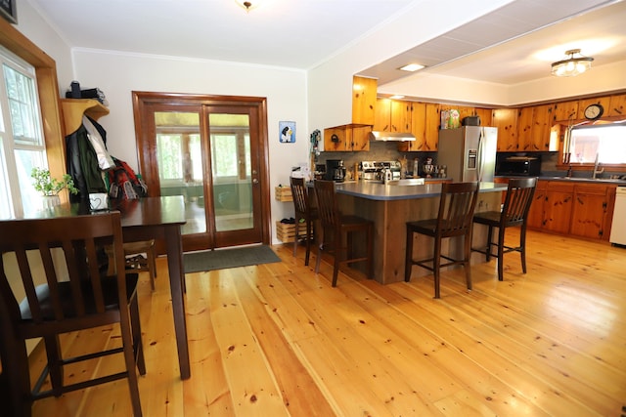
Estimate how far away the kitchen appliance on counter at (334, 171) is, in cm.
453.9
